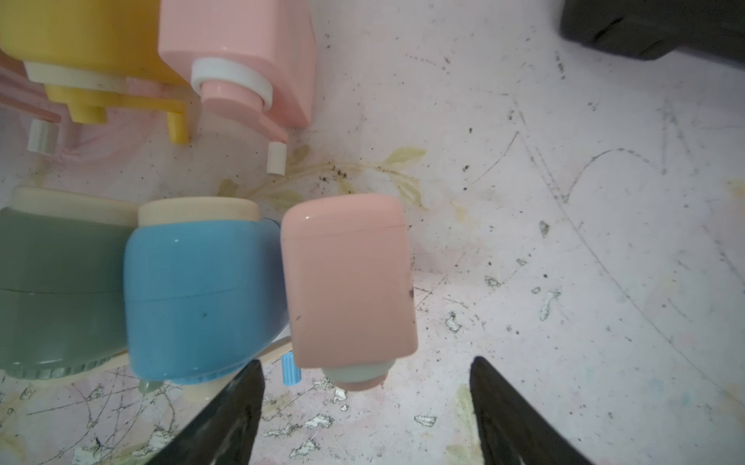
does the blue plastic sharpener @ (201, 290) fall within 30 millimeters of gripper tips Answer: nope
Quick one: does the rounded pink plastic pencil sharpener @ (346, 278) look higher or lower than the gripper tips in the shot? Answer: higher
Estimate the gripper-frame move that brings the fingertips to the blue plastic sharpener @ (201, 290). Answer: left: 6.3 centimeters, then up: 2.3 centimeters, then forward: 1.6 centimeters
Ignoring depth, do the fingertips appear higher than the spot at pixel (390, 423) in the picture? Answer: yep
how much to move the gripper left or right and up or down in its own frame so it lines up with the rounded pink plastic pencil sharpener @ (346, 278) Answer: left: 0.8 centimeters, then up: 2.6 centimeters
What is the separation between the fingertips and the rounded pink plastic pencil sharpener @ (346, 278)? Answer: roughly 3.3 centimeters
